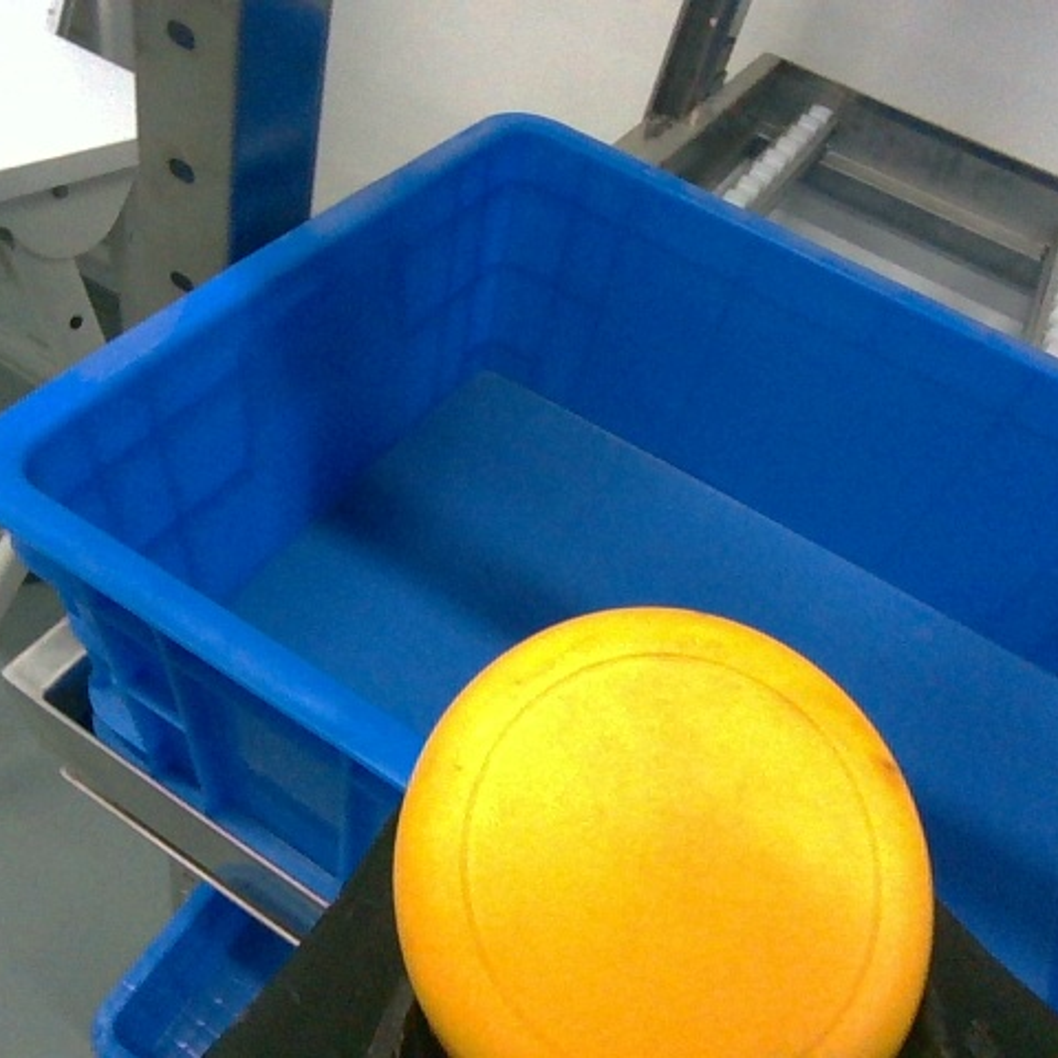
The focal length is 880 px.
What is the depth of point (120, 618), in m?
0.250
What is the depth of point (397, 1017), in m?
0.062
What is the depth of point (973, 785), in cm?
42.0
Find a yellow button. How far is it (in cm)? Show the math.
Location: (662, 825)
Edges: (395, 832), (924, 832)
Span in the image = 924 - 395 = 529 px
Physical span ≈ 4.1 cm
Distance = focal length × physical span / span in the image = 880 × 4.1 / 529 = 6.8 cm
